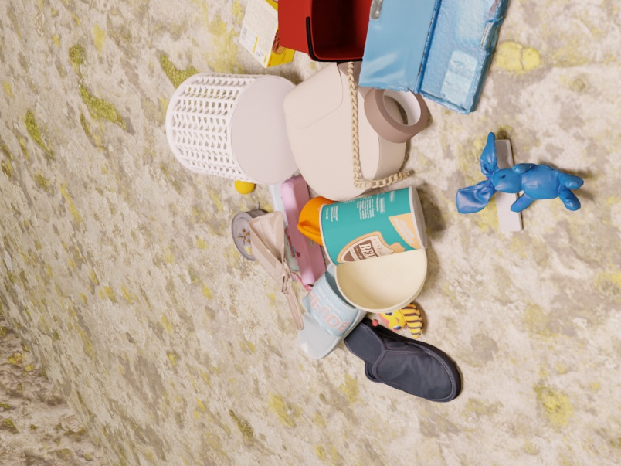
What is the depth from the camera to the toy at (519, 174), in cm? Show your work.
Edge pixels: (458, 189), (578, 188)
Physical size across the line of sight ~ 15.6 cm
Size in the image = sqrt((578 - 458)**2 + (189 - 188)**2) = 120 px
Focal length ~ 710 px
Depth = focal length * physical size / size in the image = 710 * 15.6 / 120 = 92.3 cm
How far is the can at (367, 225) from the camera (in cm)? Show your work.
Edge pixels: (320, 235), (424, 216)
Physical size across the line of sight ~ 16.2 cm
Size in the image = sqrt((424 - 320)**2 + (235 - 216)**2) = 106 px
Depth = focal length * physical size / size in the image = 710 * 16.2 / 106 = 108.5 cm
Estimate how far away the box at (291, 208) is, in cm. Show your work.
Edge pixels: (287, 179), (311, 285)
Physical size across the line of sight ~ 20.6 cm
Size in the image = sqrt((311 - 287)**2 + (285 - 179)**2) = 109 px
Depth = focal length * physical size / size in the image = 710 * 20.6 / 109 = 134.2 cm
